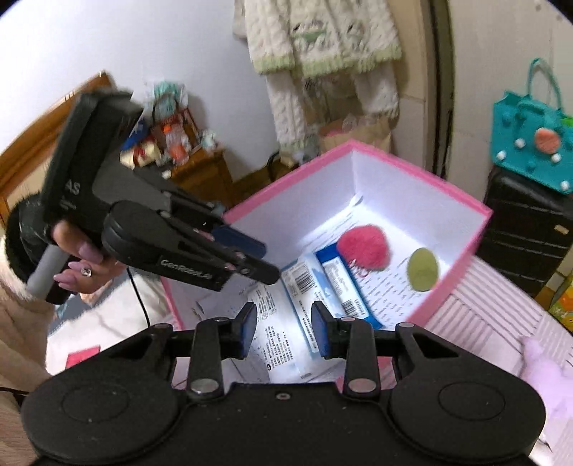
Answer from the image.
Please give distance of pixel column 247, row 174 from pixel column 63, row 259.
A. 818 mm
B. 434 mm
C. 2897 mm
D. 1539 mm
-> D. 1539 mm
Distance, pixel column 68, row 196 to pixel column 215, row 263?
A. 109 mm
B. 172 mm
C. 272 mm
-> A. 109 mm
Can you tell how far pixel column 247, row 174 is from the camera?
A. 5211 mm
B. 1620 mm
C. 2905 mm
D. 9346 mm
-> B. 1620 mm
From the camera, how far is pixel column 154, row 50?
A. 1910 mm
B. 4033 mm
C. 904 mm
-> C. 904 mm
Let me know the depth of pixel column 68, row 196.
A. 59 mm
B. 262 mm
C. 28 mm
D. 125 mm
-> D. 125 mm
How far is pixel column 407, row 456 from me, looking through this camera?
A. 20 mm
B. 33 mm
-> B. 33 mm
